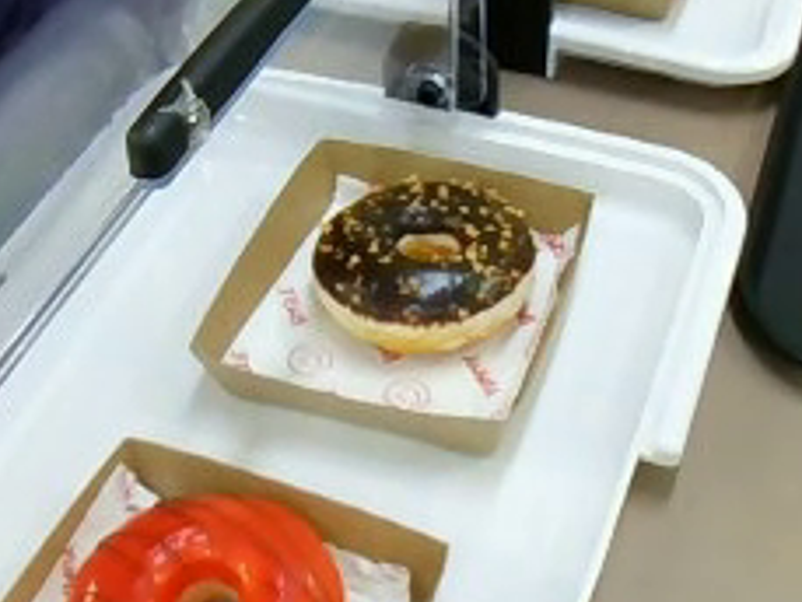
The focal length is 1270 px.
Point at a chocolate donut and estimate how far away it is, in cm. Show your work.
Location: (429, 260)
Edge pixels: (313, 266), (534, 266)
Size in pixels = 534 - 313 = 221 px
Actual size ≈ 9.4 cm
Distance from the camera = focal length × actual size / size in pixels = 1270 × 9.4 / 221 = 54.0 cm
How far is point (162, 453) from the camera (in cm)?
46.1
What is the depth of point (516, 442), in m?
0.498
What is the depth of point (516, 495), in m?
0.481
